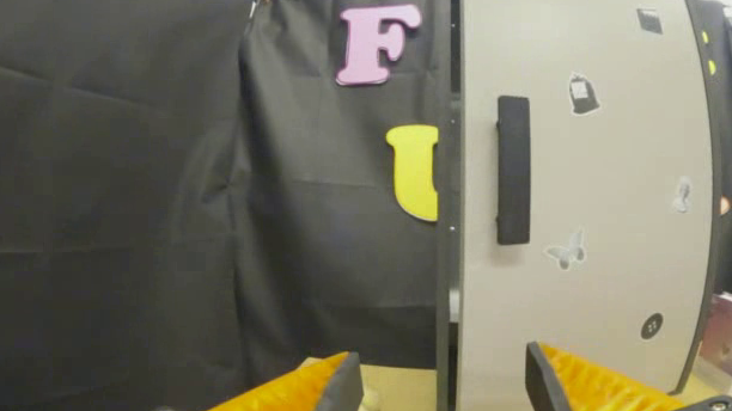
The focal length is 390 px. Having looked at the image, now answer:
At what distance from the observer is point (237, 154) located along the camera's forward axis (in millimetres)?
1223

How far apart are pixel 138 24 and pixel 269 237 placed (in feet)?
2.667

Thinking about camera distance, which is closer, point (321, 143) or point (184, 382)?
point (184, 382)

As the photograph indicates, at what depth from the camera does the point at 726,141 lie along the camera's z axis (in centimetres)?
83.0

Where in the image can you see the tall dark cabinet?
(455, 191)

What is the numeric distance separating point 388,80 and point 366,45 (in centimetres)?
18.4

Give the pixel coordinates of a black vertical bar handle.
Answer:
[513,170]

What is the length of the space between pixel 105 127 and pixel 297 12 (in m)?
0.903

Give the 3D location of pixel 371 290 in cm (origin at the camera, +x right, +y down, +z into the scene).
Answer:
(0.9, 28.5, 109.3)

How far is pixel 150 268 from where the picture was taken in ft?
2.910

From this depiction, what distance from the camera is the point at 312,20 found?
128.1 centimetres

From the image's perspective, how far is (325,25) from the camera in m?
1.273

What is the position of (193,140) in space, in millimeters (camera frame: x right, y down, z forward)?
(-528, -200, 1056)

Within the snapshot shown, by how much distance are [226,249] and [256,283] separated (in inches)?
6.11

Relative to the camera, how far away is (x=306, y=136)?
119.5 cm

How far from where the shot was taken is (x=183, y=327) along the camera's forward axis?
954mm

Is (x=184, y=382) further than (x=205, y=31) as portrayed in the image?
No

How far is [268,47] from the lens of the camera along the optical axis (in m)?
1.267

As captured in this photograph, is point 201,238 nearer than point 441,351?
No
